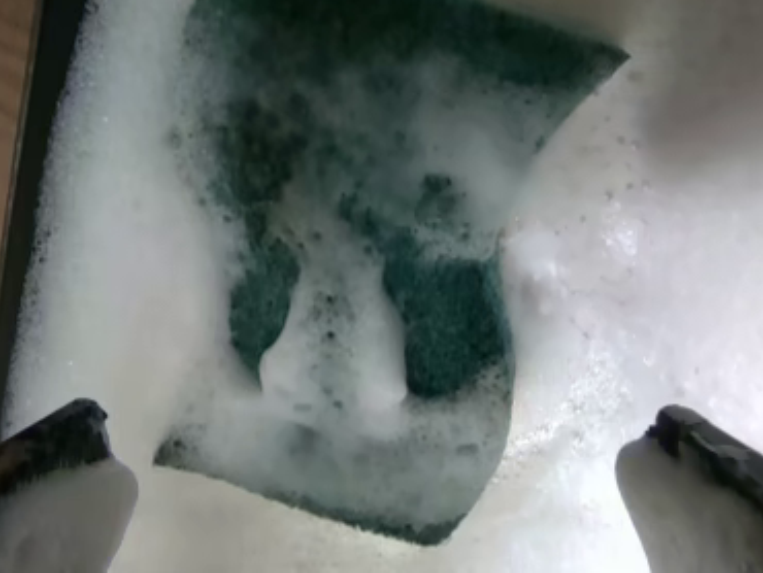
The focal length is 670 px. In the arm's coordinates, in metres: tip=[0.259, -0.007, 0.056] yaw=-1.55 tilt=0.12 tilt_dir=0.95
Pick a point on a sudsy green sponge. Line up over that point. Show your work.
Sudsy green sponge: pixel (372, 262)
Spot straight below the gripper: (388, 313)
Offset right in the image: about -0.004 m
Offset up in the image: about 0.010 m
Image right, in the arm's axes = (cos(yaw), sin(yaw)) = (cos(-1.55), sin(-1.55)) = (0.021, -1.000)
Image up, in the arm's axes = (-sin(yaw), cos(yaw)) = (1.000, 0.021)
Move = offset right * image right + offset up * image up = -0.004 * (0.021, -1.000) + 0.010 * (1.000, 0.021) = (0.010, 0.004) m
Target = tip + move = (0.259, -0.007) + (0.010, 0.004) = (0.269, -0.003) m
Distance to move = sqrt(0.010^2 + 0.004^2) = 0.011 m
Lined up before moving (within 0.02 m)? 0.011 < 0.02, so yes
